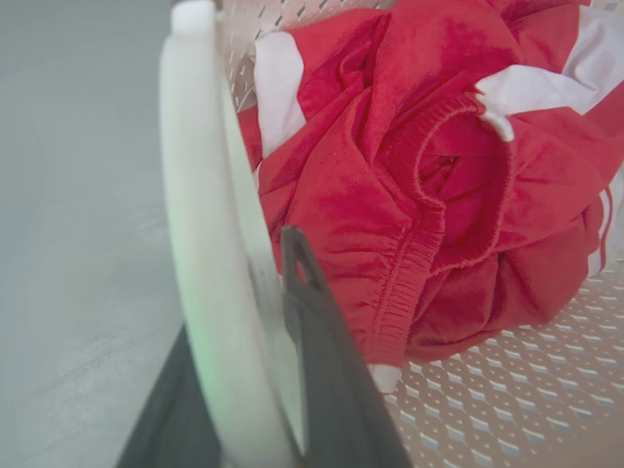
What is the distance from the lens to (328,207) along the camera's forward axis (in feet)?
0.599

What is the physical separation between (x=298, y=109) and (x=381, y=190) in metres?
0.066

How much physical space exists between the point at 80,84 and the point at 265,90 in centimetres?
13.6

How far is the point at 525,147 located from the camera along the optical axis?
0.194 meters

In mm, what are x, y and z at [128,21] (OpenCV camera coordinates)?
(-124, -145, 224)

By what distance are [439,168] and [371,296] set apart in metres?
0.078

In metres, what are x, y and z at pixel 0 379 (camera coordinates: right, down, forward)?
(-0.202, 0.095, 0.213)

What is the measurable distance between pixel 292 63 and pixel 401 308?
0.138 m

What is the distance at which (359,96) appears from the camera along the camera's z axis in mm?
188

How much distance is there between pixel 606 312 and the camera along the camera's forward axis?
22.9 centimetres

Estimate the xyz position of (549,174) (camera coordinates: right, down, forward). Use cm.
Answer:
(12.9, -3.3, 20.4)

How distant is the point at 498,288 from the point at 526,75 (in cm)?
12.0

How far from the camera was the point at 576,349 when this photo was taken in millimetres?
210

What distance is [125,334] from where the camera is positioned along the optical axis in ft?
0.757

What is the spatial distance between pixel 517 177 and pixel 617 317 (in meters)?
0.109

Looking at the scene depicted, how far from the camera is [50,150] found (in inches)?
8.51

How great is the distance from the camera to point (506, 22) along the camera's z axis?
212 millimetres

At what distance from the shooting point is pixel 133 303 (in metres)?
0.233
